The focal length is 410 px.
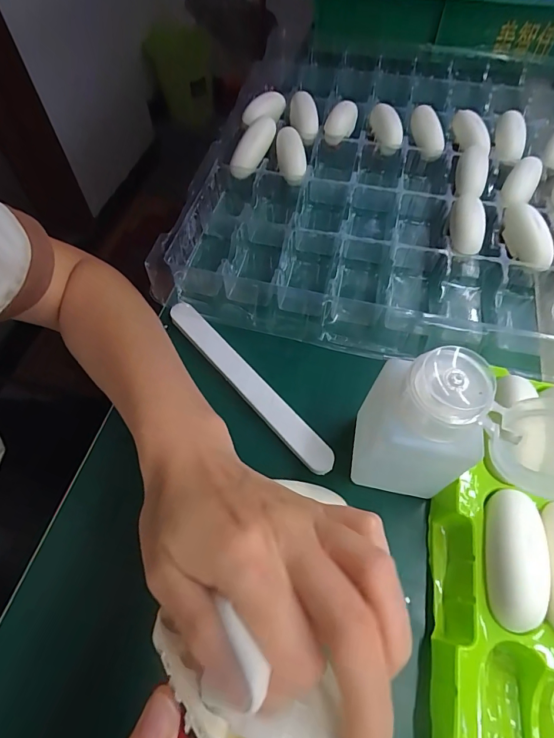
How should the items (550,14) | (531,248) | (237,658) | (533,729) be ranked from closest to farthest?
(237,658) → (533,729) → (531,248) → (550,14)

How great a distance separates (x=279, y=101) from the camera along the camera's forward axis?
43.7 cm

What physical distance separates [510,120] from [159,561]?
49.6 centimetres

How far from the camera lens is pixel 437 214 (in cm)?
37.3

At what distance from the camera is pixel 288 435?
0.271 m

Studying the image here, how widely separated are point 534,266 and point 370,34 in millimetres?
401

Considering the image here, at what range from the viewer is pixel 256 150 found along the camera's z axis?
388 millimetres

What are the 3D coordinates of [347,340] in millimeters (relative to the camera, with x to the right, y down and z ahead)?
(52, -21, 303)

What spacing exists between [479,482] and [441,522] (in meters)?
0.032

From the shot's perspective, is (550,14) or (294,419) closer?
(294,419)

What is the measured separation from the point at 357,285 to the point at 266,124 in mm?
185

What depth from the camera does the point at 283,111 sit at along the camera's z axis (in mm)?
433

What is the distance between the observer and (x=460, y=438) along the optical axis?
18.7cm

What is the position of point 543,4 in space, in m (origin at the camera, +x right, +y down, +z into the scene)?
(0.309, -0.423, 0.471)

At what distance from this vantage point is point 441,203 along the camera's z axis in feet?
1.196

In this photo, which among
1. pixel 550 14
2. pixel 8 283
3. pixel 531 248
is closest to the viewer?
pixel 8 283

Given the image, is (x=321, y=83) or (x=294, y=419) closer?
(x=294, y=419)

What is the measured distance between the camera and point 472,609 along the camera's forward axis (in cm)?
20.5

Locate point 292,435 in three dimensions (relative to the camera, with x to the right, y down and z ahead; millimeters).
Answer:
(10, 44, 271)

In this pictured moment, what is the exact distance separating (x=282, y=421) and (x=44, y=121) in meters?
1.174

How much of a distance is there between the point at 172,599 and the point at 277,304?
227 millimetres

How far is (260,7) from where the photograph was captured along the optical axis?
1178 millimetres

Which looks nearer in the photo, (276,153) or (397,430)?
(397,430)
